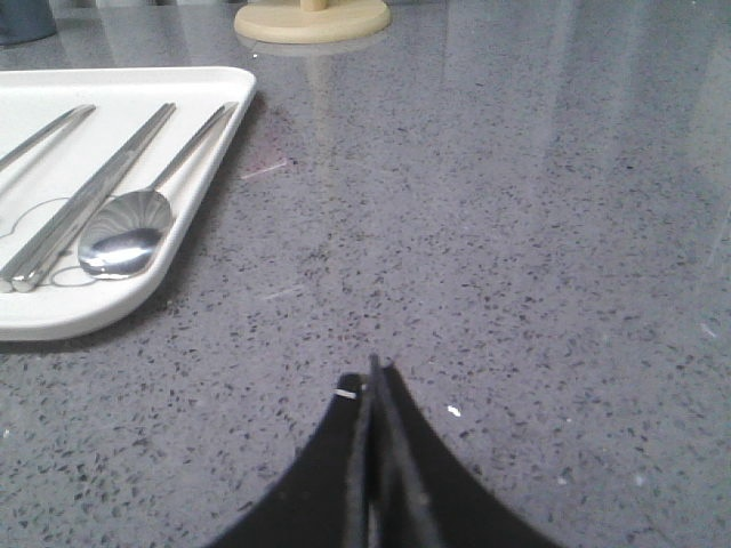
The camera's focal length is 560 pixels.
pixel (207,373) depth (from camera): 7.2 in.
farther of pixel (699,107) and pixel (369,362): Pixel (699,107).
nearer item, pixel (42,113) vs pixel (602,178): Pixel (602,178).
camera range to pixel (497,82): 15.5 in.
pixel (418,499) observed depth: 2.8 in.
